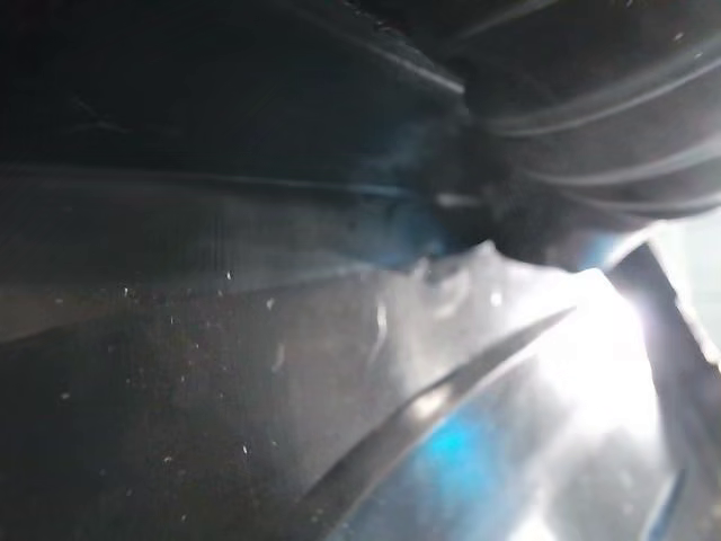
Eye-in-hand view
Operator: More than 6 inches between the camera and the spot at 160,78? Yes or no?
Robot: No.
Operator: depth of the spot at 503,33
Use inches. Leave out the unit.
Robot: 2.5
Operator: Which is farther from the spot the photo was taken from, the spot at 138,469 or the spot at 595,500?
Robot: spot at 595,500
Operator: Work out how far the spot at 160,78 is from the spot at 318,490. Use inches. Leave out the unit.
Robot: 3.5
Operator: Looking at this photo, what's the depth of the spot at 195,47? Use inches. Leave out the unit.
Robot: 2.4
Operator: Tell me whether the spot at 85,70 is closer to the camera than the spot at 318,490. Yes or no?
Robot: Yes.
